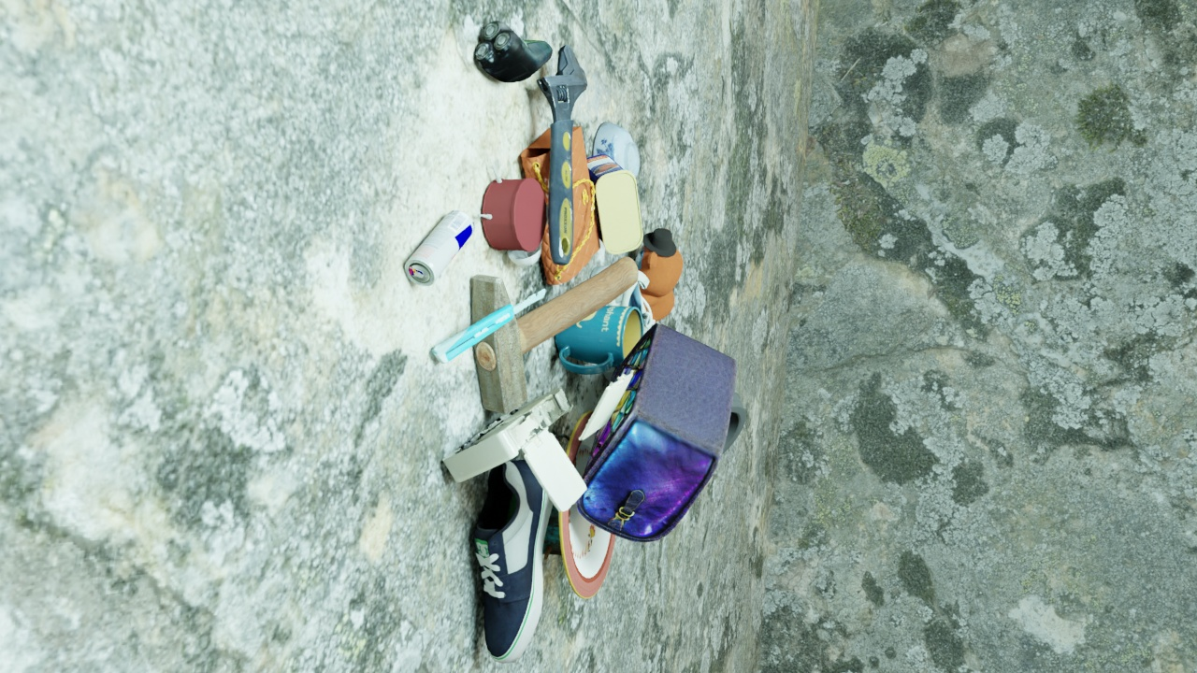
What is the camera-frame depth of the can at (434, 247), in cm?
85.0
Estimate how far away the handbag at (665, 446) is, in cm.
104.1
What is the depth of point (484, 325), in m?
0.905
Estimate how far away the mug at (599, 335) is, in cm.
115.1
